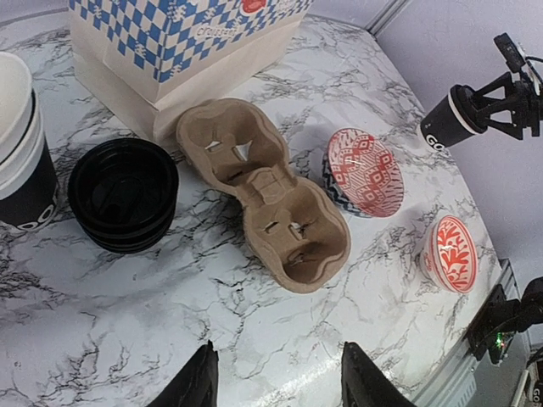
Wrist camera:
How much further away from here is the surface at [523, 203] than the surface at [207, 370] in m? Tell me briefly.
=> 0.419 m more distance.
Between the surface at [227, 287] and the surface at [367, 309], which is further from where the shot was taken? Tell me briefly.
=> The surface at [367, 309], I'd say.
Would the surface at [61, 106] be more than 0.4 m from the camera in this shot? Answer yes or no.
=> no
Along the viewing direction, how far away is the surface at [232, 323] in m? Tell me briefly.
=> 0.250 m, roughly.
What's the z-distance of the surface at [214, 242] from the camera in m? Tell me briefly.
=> 0.273 m, roughly.
